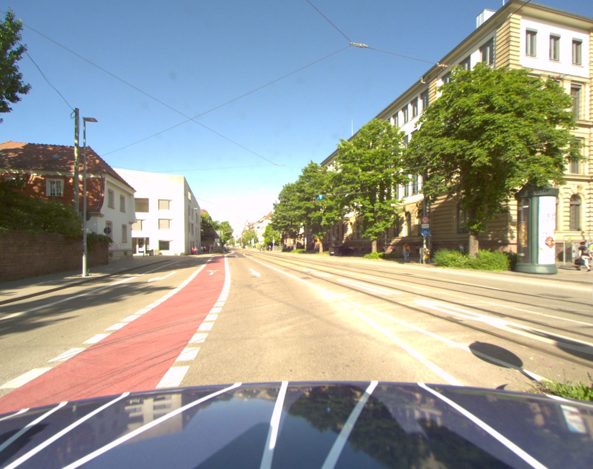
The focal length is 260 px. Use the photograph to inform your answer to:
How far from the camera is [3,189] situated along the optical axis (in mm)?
13602

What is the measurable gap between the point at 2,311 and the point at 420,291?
13.3 metres

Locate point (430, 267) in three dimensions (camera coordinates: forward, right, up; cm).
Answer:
(1974, 971, -249)

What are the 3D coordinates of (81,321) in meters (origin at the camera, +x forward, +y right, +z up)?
(6.18, -5.30, -2.14)

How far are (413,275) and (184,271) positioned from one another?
14478 millimetres

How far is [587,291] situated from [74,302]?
1814 centimetres

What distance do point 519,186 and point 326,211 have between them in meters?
26.6

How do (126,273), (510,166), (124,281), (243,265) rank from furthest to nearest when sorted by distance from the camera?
1. (243,265)
2. (126,273)
3. (510,166)
4. (124,281)

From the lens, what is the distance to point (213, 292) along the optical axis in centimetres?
983

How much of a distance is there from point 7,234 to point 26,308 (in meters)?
6.56

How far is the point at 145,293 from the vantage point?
9848 mm

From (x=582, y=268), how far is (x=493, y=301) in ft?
41.8

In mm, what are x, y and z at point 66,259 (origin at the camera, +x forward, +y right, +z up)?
(15878, -14456, -1571)

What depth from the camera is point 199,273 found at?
52.6ft

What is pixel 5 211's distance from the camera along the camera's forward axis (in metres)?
12.4

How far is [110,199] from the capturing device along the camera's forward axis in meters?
25.0

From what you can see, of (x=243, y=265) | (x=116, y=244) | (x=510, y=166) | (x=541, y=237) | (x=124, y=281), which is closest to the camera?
(x=124, y=281)

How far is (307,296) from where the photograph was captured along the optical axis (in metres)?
8.64

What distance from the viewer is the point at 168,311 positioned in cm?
698

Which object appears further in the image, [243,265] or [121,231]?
[121,231]

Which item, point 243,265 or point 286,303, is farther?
point 243,265

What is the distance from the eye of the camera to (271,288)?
1028 centimetres

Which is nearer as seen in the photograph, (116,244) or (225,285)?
(225,285)
